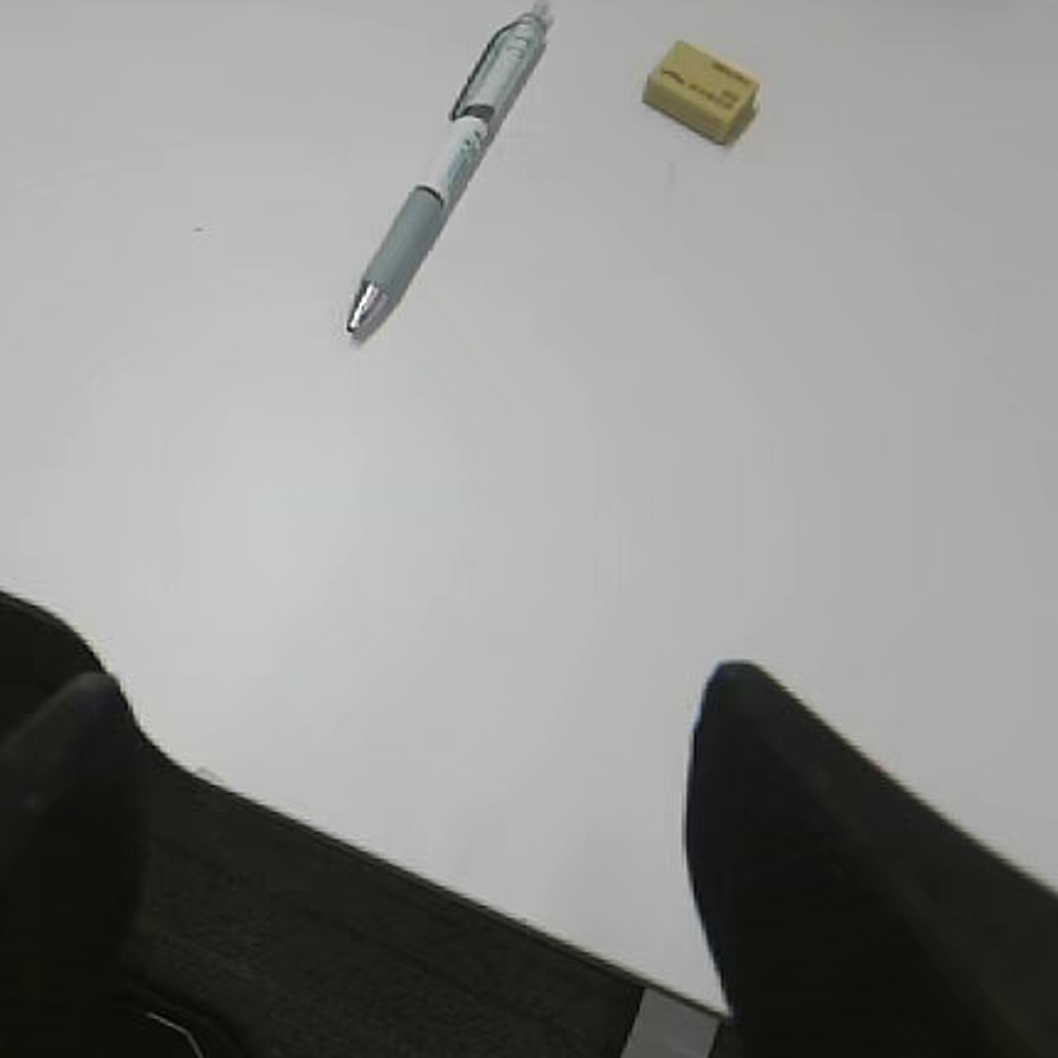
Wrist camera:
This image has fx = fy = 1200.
(1) quick one: does the blue-grip pen @ (446,185) move right or left to get to the eraser @ (700,92)? Answer in JSON.
Solution: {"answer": "right"}
(2) Is the eraser @ (700,92) over 0.01 metres wide? Answer in JSON.
Solution: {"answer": true}
